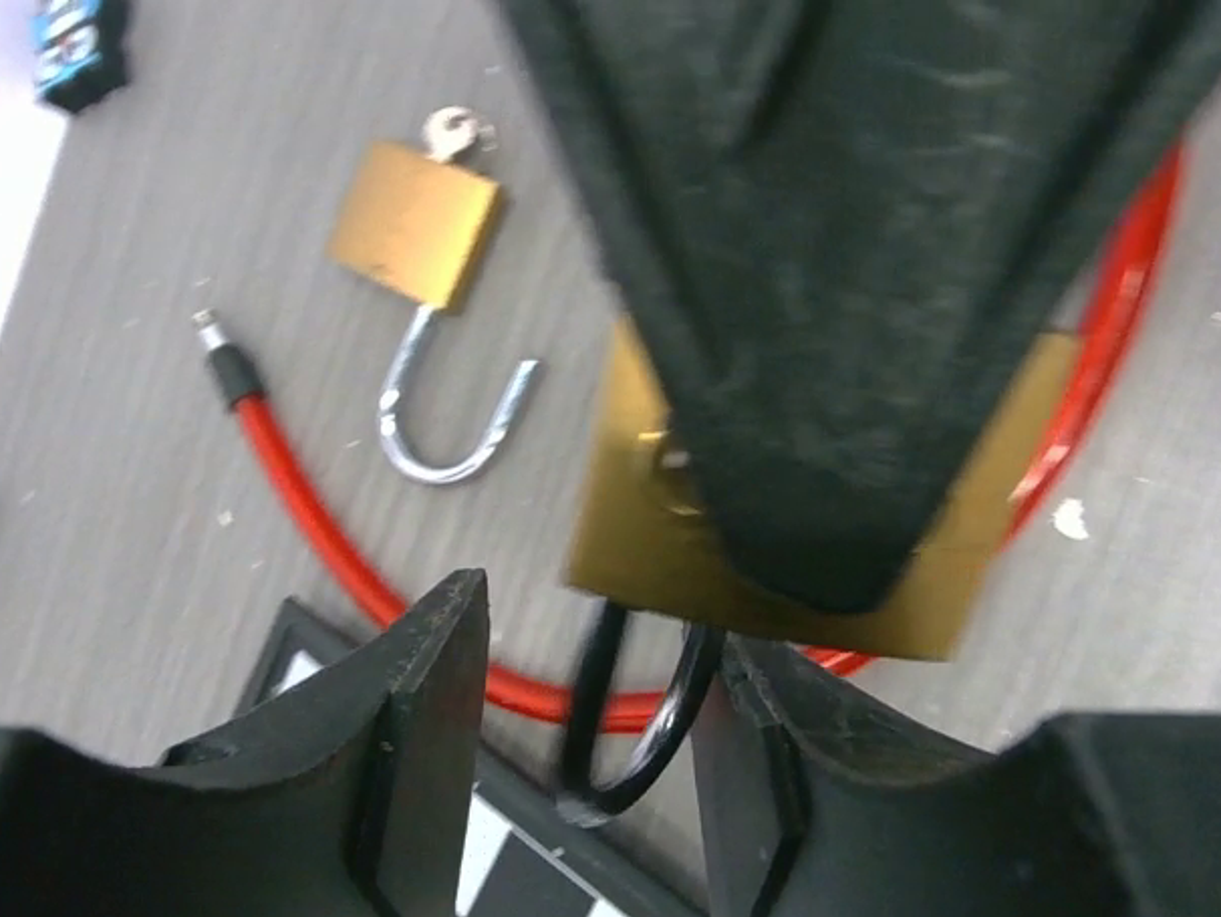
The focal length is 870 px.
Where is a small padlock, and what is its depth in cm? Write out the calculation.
Pixel: (424, 206)
Endpoints: (385, 285), (468, 110)
Apparent size = sqrt((468 - 385)^2 + (285 - 110)^2) = 194 px
True size: about 7.4 cm
Distance from the camera = focal length * true size / apparent size = 870 * 7.4 / 194 = 33.2 cm
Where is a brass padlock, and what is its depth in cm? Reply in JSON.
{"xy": [643, 553], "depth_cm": 7.5}
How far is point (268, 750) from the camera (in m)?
0.073
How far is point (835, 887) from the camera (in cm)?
5.7
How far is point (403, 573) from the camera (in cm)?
32.9
